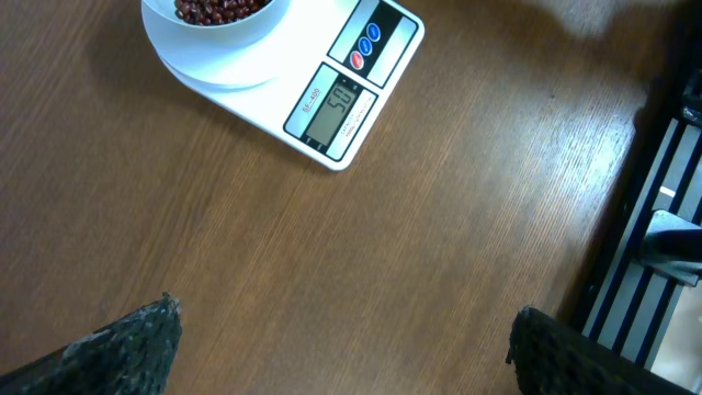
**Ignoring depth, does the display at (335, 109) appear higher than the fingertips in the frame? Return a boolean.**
true

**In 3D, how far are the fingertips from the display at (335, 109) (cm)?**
23.0 cm

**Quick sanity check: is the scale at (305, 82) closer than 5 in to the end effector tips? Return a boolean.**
false

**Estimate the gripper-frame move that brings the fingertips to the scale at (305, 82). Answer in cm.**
left by 3.8 cm; up by 2.8 cm; forward by 23.7 cm

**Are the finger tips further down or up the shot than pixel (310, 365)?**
up

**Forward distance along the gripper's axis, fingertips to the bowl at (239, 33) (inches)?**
8.1 in

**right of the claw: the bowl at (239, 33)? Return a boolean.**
false

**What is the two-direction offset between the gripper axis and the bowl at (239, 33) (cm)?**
left by 7.9 cm; up by 6.6 cm

